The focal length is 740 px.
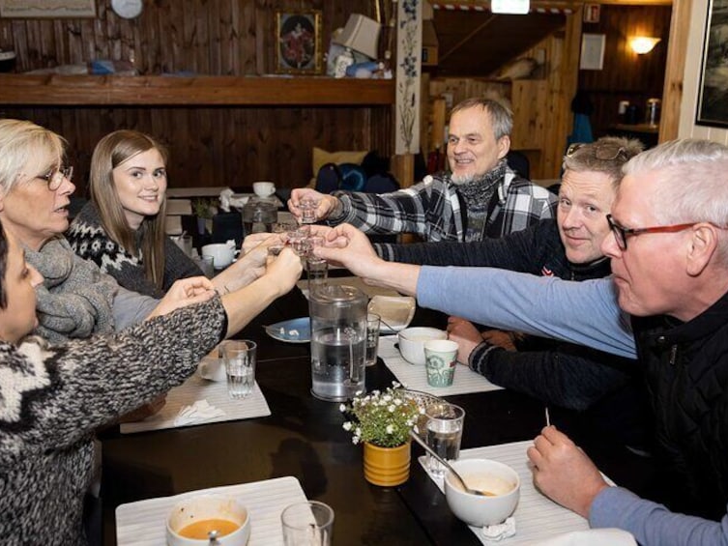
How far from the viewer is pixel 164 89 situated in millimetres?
5657

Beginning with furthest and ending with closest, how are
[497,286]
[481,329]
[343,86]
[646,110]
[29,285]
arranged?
1. [646,110]
2. [343,86]
3. [481,329]
4. [497,286]
5. [29,285]

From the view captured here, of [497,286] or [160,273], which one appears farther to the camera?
[160,273]

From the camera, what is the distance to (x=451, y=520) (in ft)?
4.21

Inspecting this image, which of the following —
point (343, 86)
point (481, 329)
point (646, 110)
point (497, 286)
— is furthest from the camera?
point (646, 110)

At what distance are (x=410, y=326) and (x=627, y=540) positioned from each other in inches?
49.4

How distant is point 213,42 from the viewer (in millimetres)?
6451

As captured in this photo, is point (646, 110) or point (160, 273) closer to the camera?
point (160, 273)

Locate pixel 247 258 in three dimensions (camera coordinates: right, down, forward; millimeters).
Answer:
(-367, -46, 2338)

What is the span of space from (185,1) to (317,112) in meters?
1.49

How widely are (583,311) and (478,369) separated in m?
0.34

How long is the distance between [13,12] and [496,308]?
5661mm

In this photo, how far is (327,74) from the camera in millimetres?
6413

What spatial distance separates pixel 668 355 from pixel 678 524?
31 cm

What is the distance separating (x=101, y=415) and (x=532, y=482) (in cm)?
79

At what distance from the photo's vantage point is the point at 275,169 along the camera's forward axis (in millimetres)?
6918

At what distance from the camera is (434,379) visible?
6.01 feet

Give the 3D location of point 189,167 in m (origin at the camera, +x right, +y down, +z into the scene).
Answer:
(-1.58, -0.96, 6.72)

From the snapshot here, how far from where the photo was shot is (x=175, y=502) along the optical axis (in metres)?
1.33

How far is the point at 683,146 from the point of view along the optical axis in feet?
4.18

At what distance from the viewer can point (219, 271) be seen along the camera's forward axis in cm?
304

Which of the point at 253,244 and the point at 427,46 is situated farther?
the point at 427,46

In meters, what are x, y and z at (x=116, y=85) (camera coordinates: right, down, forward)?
(-1.87, -1.42, 5.58)
